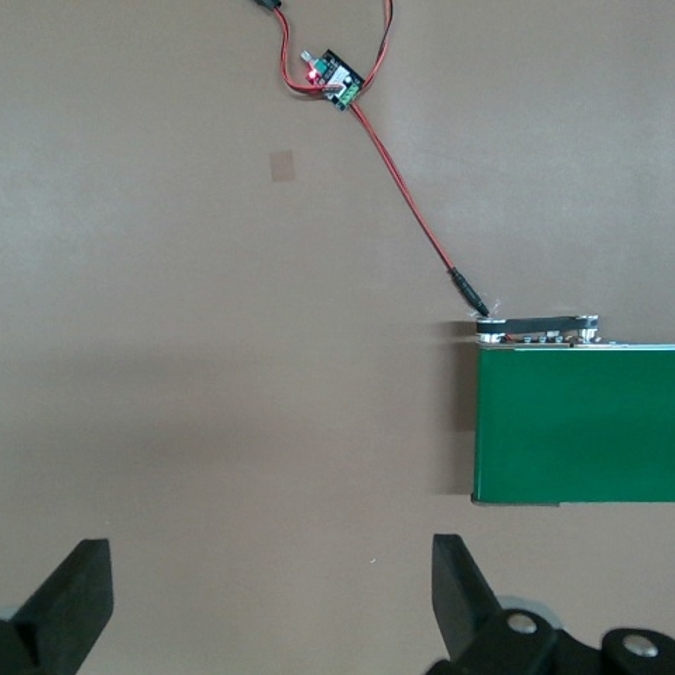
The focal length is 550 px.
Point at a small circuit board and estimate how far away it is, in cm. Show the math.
Location: (331, 73)
Edges: (304, 52), (355, 97)
Apparent size = sqrt((355 - 304)**2 + (97 - 52)**2) = 68 px
Real size ~ 6.6 cm
Distance = focal length * real size / apparent size = 550 * 6.6 / 68 = 53.4 cm
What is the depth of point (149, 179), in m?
0.556
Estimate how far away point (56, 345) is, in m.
0.587
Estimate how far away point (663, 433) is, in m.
0.500
